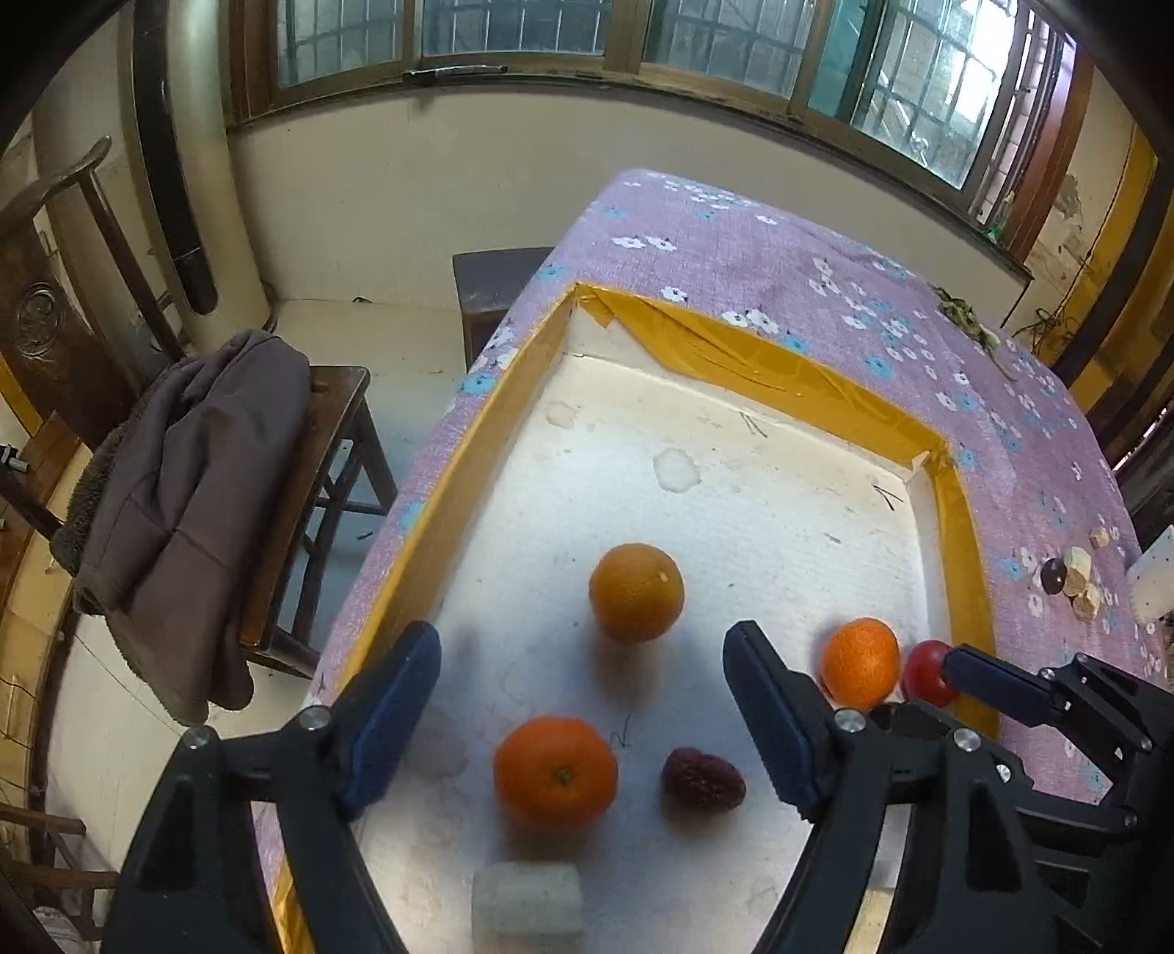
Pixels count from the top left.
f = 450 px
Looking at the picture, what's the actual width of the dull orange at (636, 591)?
1.1 inches

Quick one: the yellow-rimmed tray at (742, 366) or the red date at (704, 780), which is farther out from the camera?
the yellow-rimmed tray

